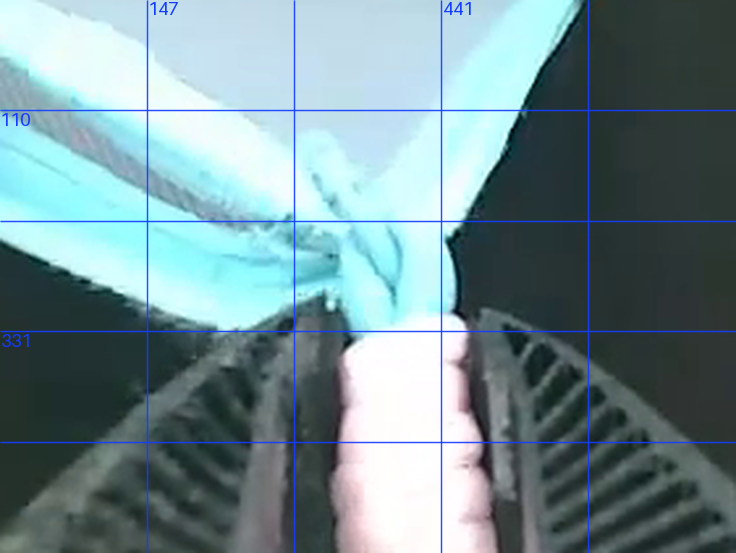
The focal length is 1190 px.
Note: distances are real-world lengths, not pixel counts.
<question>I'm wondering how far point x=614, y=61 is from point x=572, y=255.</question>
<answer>0.059 m</answer>
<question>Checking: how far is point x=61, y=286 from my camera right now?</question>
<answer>0.301 m</answer>
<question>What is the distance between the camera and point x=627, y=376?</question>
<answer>0.329 m</answer>
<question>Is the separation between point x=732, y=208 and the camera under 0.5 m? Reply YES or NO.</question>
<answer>YES</answer>
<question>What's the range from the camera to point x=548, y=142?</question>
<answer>0.331 m</answer>
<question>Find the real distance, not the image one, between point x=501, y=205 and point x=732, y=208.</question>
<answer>0.071 m</answer>
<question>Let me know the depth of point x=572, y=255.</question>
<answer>0.329 m</answer>
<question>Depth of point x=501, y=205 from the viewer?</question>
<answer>0.326 m</answer>
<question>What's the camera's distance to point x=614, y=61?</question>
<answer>0.337 m</answer>
